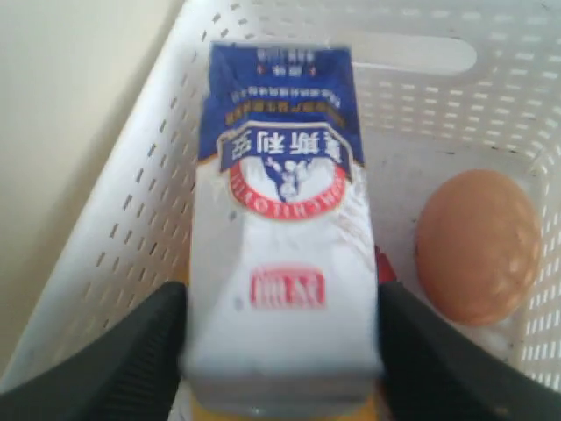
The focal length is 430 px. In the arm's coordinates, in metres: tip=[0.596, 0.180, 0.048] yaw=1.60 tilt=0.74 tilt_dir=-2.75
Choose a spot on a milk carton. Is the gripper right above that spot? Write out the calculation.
Milk carton: pixel (280, 202)
Going straight down, the gripper lands at: (284, 315)
Offset right in the image ~ 0.006 m
Offset up in the image ~ 0.025 m
Image right, in the arm's axes = (cos(yaw), sin(yaw)) = (cos(1.60), sin(1.60)) = (-0.029, 1.000)
Image up, in the arm's axes = (-sin(yaw), cos(yaw)) = (-1.000, -0.029)
Move = offset right * image right + offset up * image up = 0.006 * (-0.029, 1.000) + 0.025 * (-1.000, -0.029) = (-0.025, 0.005) m
New position = tip + move = (0.596, 0.180) + (-0.025, 0.005) = (0.571, 0.185) m
Length of the move = sqrt((-0.025)**2 + 0.005**2) = 0.025 m
Lined up (within 0.02 m)? 0.025 >= 0.02, so no
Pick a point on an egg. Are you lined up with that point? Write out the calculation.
Egg: pixel (478, 246)
Going straight down, the gripper lands at: (284, 315)
Offset right in the image ~ 0.057 m
Offset up in the image ~ 0.024 m
Image right, in the arm's axes = (cos(yaw), sin(yaw)) = (cos(1.60), sin(1.60)) = (-0.029, 1.000)
Image up, in the arm's axes = (-sin(yaw), cos(yaw)) = (-1.000, -0.029)
Move = offset right * image right + offset up * image up = 0.057 * (-0.029, 1.000) + 0.024 * (-1.000, -0.029) = (-0.026, 0.056) m
New position = tip + move = (0.596, 0.180) + (-0.026, 0.056) = (0.570, 0.236) m
Length of the move = sqrt((-0.026)**2 + 0.056**2) = 0.062 m
Lined up (within 0.02 m)? 0.062 >= 0.02, so no
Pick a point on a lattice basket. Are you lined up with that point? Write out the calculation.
Lattice basket: pixel (131, 228)
Going straight down, the gripper lands at: (284, 315)
Offset right in the image ~ -0.056 m
Offset up in the image ~ 0.029 m
Image right, in the arm's axes = (cos(yaw), sin(yaw)) = (cos(1.60), sin(1.60)) = (-0.029, 1.000)
Image up, in the arm's axes = (-sin(yaw), cos(yaw)) = (-1.000, -0.029)
Move = offset right * image right + offset up * image up = -0.056 * (-0.029, 1.000) + 0.029 * (-1.000, -0.029) = (-0.027, -0.057) m
New position = tip + move = (0.596, 0.180) + (-0.027, -0.057) = (0.569, 0.123) m
Length of the move = sqrt((-0.027)**2 + (-0.057)**2) = 0.063 m
Lined up (within 0.02 m)? 0.063 >= 0.02, so no
